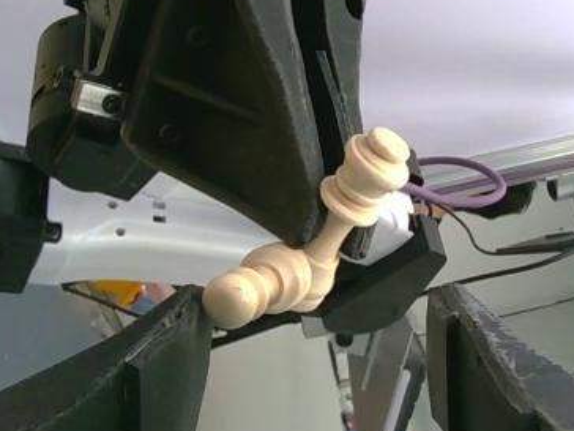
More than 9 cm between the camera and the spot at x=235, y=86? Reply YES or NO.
YES
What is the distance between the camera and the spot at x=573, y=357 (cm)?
Estimated at 325.2 cm.
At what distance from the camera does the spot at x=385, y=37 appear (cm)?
67.0 cm.
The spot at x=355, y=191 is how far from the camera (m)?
I'd estimate 0.147 m.
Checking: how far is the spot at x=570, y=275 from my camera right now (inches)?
The spot at x=570, y=275 sits about 133.6 in away.
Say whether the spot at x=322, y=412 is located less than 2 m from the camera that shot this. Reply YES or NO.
NO
